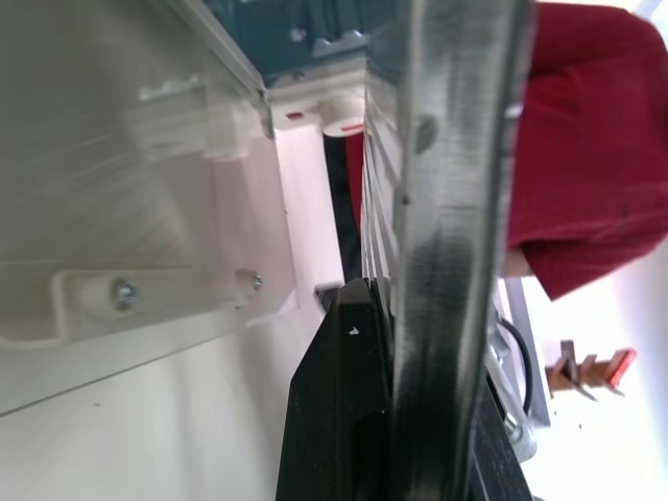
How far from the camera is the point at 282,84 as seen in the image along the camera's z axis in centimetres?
27.4

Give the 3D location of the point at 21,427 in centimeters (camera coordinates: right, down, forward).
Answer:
(-8.9, 5.0, 11.6)

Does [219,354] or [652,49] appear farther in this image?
[652,49]

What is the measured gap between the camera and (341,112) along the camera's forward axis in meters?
0.291

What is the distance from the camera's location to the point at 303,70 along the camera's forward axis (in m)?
0.272

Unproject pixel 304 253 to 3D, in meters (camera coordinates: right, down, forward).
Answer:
(-0.034, 0.001, 0.477)

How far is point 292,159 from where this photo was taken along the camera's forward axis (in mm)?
484

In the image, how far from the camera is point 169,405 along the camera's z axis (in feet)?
0.601

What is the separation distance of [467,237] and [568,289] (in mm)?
863

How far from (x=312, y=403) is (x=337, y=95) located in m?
0.260

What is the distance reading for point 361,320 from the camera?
75 mm

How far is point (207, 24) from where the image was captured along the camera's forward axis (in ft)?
0.645

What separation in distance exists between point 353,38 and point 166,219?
0.168m

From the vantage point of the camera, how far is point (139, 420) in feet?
0.534

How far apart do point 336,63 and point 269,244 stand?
0.510 feet

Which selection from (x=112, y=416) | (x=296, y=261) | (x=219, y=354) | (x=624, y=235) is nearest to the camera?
(x=112, y=416)

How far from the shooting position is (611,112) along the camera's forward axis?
754 mm

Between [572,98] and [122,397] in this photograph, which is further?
[572,98]

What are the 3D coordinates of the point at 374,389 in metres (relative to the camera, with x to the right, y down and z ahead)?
(0.006, 0.021, 0.062)

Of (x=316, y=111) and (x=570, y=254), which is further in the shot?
(x=570, y=254)

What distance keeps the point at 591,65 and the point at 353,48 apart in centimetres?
74.4

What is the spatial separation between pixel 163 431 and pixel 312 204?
422 mm

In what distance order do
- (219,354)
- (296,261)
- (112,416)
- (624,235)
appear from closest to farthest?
1. (112,416)
2. (219,354)
3. (296,261)
4. (624,235)
